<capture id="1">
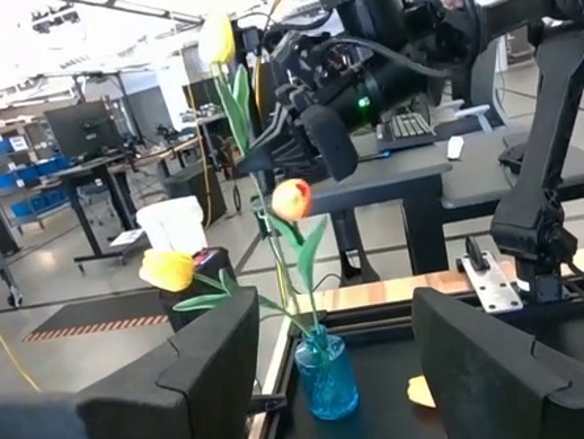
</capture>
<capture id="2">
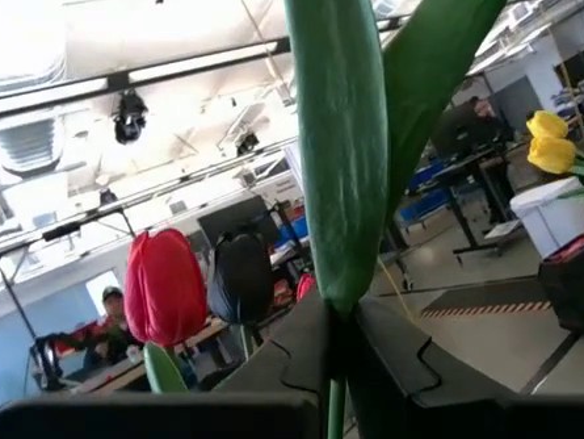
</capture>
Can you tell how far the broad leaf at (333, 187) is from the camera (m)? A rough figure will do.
Depth: 0.1 m.
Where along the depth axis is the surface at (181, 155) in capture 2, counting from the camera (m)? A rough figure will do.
Approximately 5.5 m.
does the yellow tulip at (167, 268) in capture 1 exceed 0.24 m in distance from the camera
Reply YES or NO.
YES
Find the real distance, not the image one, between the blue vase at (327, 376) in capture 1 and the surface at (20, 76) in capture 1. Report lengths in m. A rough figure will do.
Roughly 5.7 m in a straight line.
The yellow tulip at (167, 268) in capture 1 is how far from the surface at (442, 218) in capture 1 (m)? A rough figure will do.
About 0.7 m apart.
